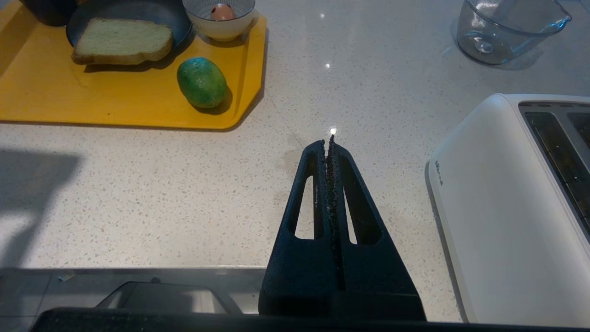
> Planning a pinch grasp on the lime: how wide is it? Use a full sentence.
A grasp on the lime requires a jaw opening of about 0.058 metres.
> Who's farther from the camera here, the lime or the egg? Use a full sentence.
Between the lime and the egg, the more distant from the lens is the egg.
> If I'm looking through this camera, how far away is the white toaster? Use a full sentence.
In camera coordinates, the white toaster has a depth of 0.254 metres.
